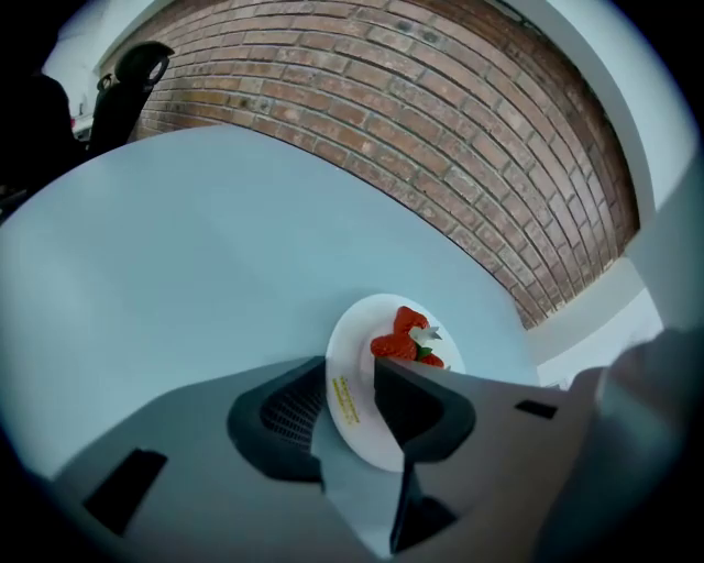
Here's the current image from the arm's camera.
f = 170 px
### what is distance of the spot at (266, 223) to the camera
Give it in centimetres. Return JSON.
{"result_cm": 17.6}

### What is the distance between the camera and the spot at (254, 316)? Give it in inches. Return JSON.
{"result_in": 4.5}

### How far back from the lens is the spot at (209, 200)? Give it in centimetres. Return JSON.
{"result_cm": 15.7}

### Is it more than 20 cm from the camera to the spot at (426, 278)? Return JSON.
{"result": true}

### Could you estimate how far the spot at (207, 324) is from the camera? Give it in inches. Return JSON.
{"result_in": 3.7}

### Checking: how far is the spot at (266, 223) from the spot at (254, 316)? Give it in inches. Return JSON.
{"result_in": 4.5}

